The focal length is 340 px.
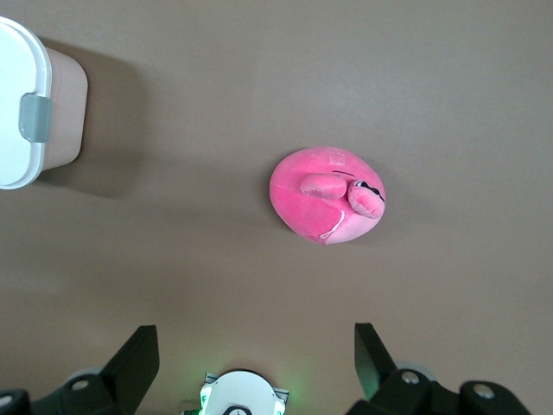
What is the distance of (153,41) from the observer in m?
0.572

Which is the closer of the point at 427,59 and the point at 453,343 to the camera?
the point at 427,59

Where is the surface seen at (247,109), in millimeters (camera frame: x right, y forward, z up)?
(-55, 588, 175)

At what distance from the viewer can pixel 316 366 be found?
70.2 cm

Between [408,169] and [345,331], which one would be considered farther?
[345,331]

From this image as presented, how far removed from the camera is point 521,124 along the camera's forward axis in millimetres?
561

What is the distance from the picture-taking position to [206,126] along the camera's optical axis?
0.600 meters

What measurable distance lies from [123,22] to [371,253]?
1.975 ft

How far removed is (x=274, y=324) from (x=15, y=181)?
508mm

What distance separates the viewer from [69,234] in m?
0.666

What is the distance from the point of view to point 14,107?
0.454 meters

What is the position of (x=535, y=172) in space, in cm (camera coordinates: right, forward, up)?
(44.7, 57.7, 6.4)

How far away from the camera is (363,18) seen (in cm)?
54.0

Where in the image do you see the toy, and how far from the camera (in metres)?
(327, 195), 0.433 metres

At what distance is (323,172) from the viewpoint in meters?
0.488

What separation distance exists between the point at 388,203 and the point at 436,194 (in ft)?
0.284

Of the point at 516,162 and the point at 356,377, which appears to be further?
the point at 356,377

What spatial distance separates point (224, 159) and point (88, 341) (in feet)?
1.668
